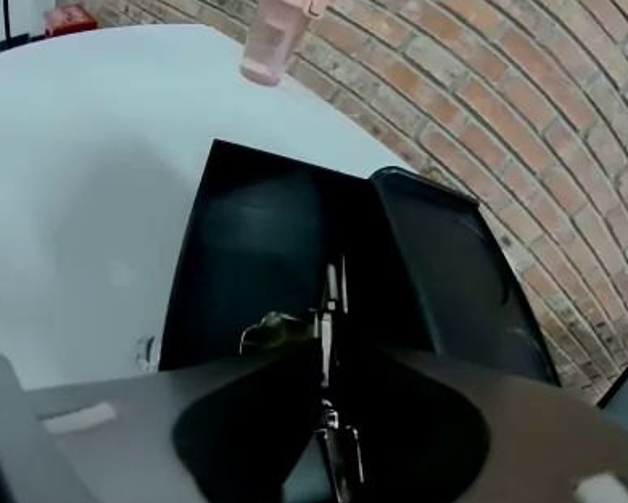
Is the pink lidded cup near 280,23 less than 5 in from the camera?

no

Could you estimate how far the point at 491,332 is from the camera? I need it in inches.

Depth: 5.6 in.

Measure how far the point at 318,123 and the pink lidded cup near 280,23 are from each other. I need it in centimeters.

Looks like 15.4 cm.

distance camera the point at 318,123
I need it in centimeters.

Looks like 33.5 cm.

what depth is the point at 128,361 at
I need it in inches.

4.7 in from the camera.

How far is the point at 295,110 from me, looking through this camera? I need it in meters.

Its depth is about 0.330 m.

